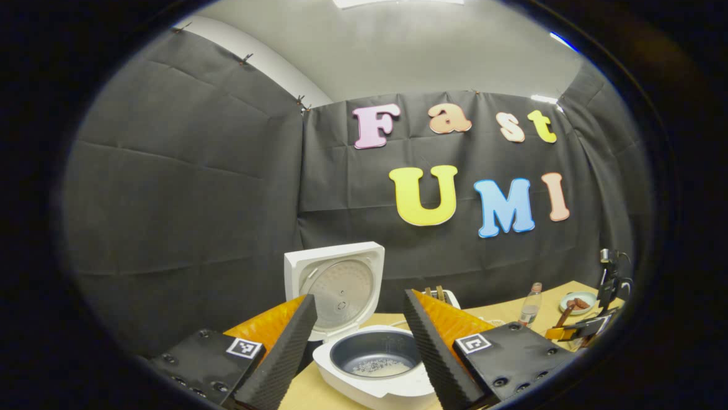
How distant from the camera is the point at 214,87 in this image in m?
0.550

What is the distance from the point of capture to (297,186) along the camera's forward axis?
118.4 cm

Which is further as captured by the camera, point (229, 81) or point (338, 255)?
point (229, 81)

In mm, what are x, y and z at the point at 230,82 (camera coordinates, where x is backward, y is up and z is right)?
(-640, 715, -666)

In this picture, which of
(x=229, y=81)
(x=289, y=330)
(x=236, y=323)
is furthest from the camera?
(x=229, y=81)

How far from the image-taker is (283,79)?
1.869m

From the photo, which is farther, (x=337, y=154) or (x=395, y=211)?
(x=337, y=154)

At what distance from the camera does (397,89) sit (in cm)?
260.4

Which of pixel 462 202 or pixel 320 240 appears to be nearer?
pixel 462 202

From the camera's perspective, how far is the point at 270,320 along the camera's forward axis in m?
0.094

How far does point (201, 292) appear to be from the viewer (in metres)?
0.475

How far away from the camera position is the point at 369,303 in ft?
1.694

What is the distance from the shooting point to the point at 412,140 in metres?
1.059

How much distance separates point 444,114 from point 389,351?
132.2 cm

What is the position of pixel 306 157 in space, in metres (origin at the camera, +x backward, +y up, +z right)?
(-1.229, 0.356, -0.375)

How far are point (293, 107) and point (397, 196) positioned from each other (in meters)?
1.052

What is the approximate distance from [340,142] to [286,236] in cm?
72.9

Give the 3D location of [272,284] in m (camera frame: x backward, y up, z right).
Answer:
(-0.841, -0.448, -0.455)

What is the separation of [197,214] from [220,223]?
0.119 metres

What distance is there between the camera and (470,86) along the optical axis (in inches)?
82.81

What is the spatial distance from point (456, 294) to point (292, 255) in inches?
34.48

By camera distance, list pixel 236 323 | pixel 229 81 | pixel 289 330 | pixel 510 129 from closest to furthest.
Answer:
pixel 289 330 < pixel 236 323 < pixel 229 81 < pixel 510 129

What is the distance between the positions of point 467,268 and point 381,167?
2.493 feet
